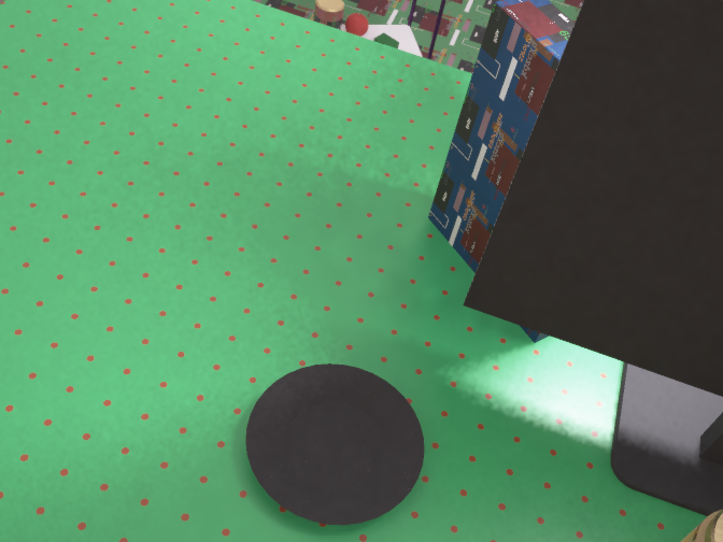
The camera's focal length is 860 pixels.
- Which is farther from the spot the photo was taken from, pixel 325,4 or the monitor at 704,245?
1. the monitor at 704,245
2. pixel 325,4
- 2. pixel 325,4
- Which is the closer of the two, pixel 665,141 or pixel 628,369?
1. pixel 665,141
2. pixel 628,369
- 1. pixel 665,141
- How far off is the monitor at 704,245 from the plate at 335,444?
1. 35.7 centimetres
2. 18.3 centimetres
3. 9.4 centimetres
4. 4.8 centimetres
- 1. 35.7 centimetres
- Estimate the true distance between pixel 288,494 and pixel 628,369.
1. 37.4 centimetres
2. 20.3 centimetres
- 1. 37.4 centimetres
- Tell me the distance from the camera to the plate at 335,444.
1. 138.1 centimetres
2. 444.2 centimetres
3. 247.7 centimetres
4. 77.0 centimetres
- 4. 77.0 centimetres
